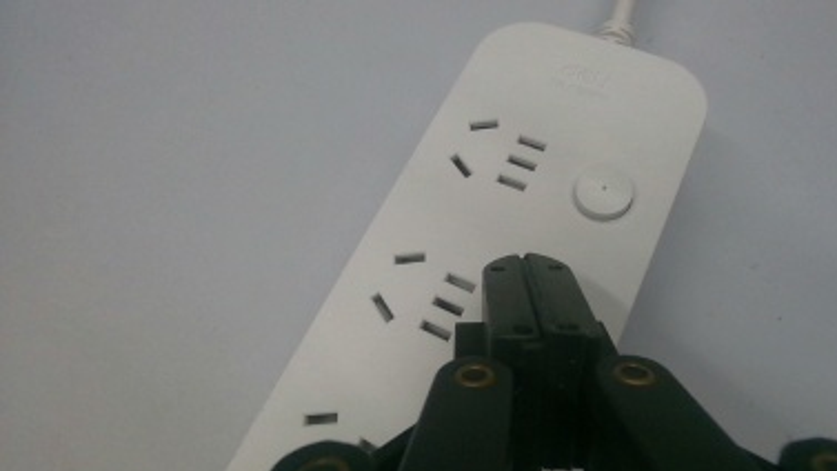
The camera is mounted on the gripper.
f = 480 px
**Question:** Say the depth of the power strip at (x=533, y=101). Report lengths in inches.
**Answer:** About 5.2 inches from the camera.

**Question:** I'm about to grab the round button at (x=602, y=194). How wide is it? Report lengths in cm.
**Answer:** 1.5 centimetres or so.

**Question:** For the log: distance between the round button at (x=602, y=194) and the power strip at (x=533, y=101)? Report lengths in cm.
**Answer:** roughly 3.4 centimetres

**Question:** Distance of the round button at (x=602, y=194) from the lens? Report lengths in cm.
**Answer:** Roughly 11.8 centimetres from the viewpoint.

